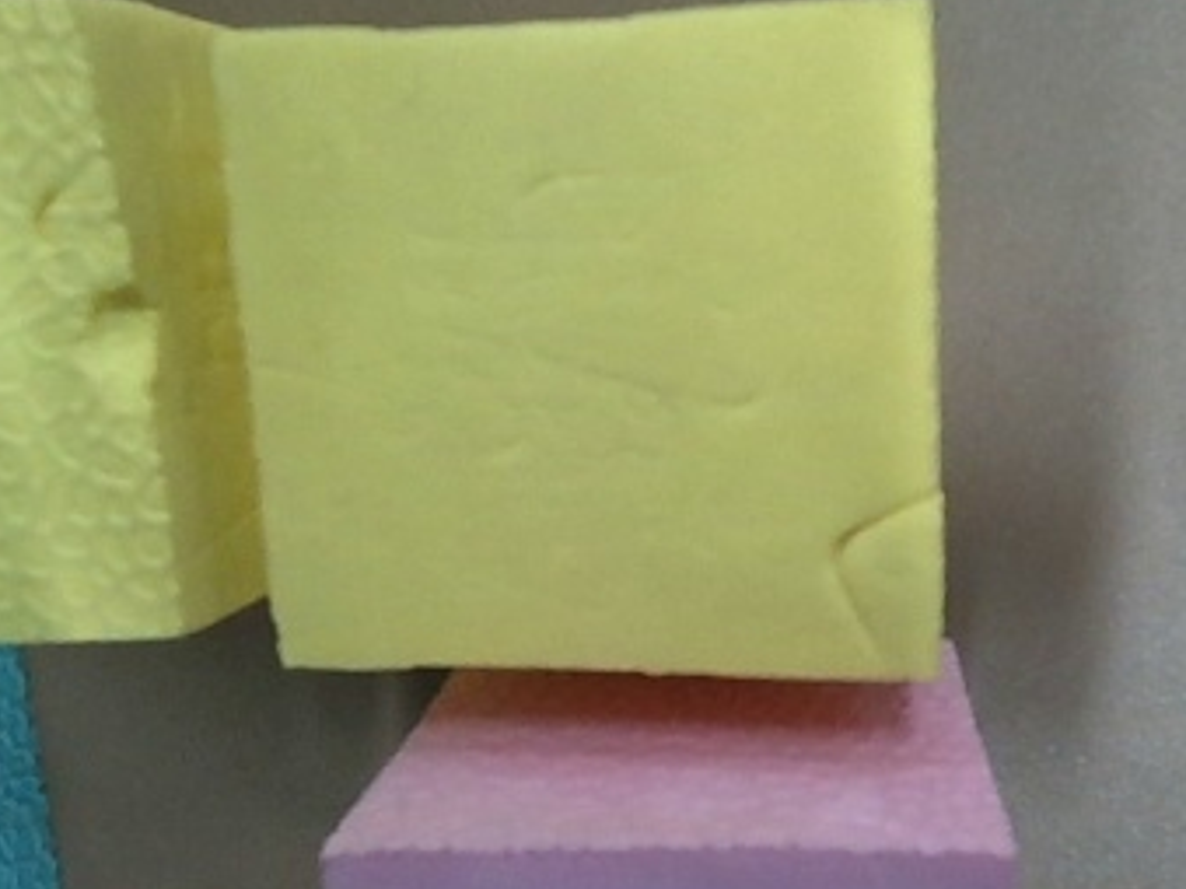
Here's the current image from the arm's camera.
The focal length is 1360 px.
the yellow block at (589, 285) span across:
6.1 cm
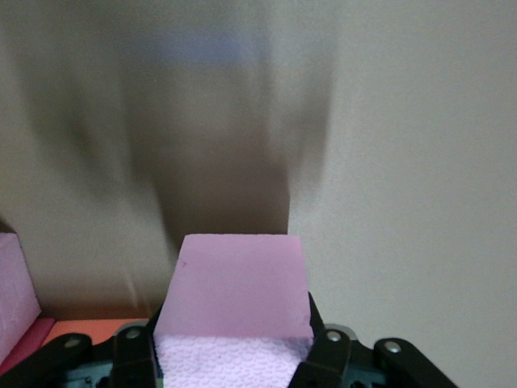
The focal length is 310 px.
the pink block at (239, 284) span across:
5.7 cm
